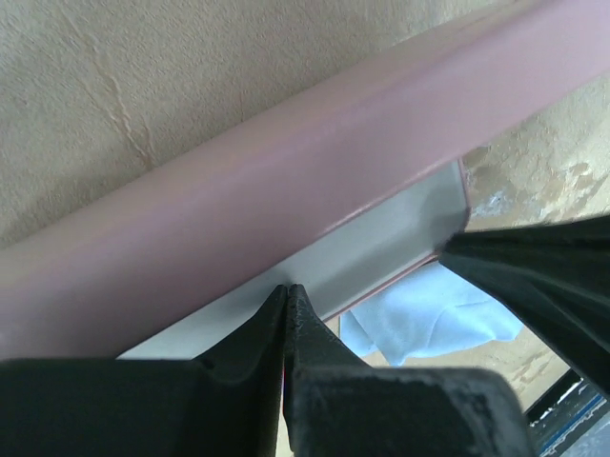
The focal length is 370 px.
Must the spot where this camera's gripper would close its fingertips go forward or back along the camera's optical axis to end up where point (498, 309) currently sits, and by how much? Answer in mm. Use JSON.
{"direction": "forward", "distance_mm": 67}

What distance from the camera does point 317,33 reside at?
11.6 cm

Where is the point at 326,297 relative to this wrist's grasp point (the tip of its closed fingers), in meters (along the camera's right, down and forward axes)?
(0.015, 0.003, 0.010)

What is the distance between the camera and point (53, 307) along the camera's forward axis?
0.264 ft

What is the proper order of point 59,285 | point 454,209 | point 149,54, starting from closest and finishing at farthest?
1. point 59,285
2. point 149,54
3. point 454,209

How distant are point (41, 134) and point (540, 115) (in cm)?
19.7

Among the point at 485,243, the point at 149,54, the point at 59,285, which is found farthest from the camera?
the point at 485,243

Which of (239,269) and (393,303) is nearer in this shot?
(239,269)

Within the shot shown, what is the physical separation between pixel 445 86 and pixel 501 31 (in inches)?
0.76

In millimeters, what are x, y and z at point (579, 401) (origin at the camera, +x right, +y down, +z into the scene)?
(266, 168, 362)

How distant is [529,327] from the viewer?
139mm

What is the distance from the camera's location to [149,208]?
8.4 cm

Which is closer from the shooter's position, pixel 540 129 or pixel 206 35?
pixel 206 35

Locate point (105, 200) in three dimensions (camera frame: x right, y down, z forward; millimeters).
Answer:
(-59, -9, 107)

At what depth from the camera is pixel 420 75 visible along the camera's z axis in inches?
3.45

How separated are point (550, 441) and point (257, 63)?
0.457 meters

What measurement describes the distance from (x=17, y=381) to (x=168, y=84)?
95mm

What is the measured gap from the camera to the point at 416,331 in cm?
18.0

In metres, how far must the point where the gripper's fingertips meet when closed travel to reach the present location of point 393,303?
0.056

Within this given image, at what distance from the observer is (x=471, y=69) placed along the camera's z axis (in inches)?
3.53

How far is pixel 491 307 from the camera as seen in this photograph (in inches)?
8.40

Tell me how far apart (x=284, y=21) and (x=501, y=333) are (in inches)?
8.25

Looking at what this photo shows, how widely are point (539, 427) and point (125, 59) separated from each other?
1.463ft

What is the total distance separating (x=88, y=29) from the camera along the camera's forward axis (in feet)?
0.310

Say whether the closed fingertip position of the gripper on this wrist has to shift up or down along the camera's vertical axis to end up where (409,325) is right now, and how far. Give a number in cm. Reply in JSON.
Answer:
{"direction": "down", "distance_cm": 2.0}

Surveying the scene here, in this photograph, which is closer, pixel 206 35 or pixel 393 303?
pixel 206 35

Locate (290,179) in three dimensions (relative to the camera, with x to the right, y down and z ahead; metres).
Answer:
(-0.005, -0.012, 0.086)
